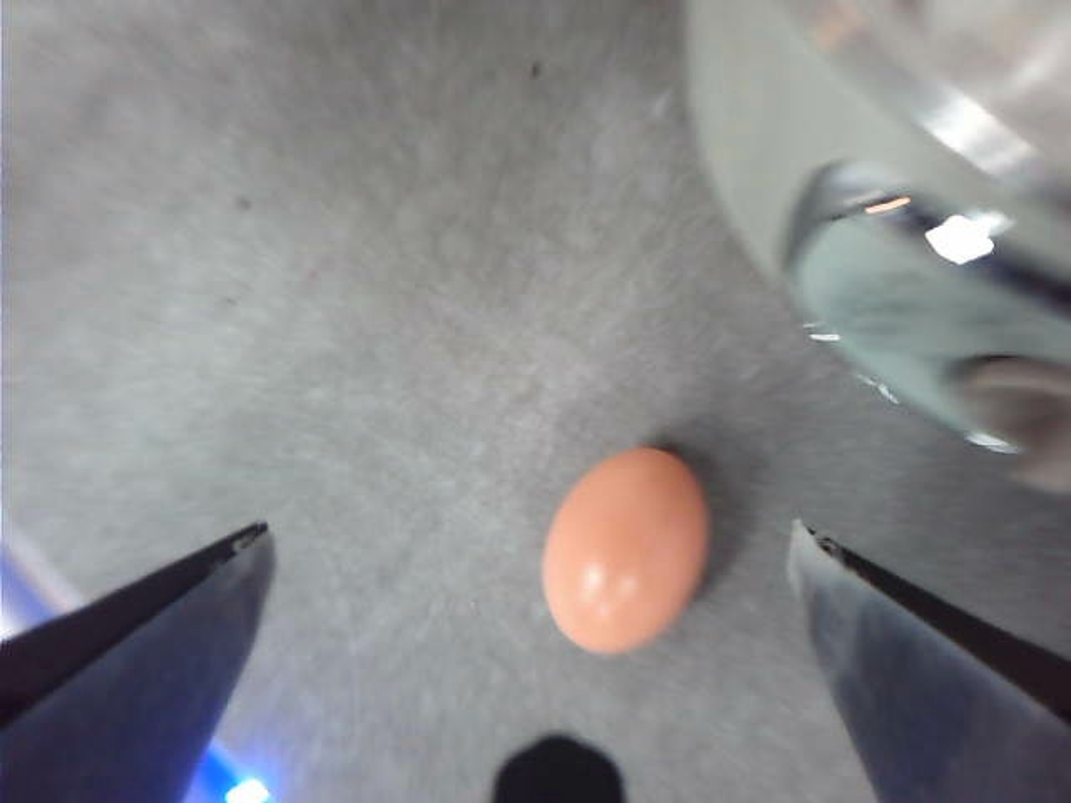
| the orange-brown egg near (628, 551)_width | 47 mm. |
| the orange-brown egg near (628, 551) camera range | 204 mm. |
